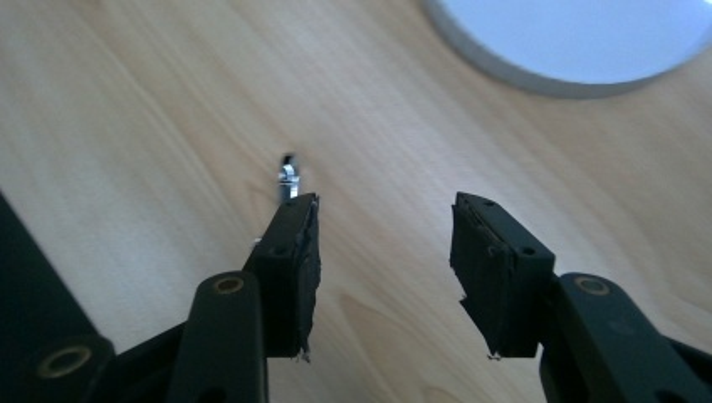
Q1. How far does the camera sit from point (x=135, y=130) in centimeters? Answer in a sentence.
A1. That's 19.1cm.

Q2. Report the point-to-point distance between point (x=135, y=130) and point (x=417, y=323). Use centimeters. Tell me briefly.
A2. About 17.5cm, straight-line.

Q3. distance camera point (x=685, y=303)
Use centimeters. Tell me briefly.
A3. Estimated at 17.3cm.

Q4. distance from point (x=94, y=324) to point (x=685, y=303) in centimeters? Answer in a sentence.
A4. I get 28.4cm.

